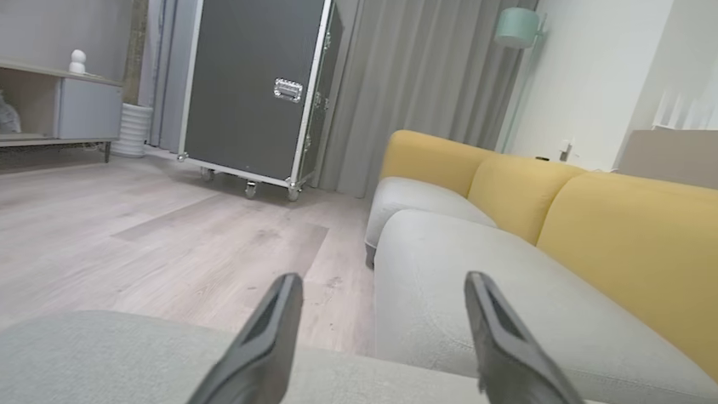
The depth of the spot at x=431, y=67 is 3.49 m.
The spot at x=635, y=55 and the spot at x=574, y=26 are 0.86 m apart.
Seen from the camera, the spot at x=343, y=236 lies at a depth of 2.25 m.
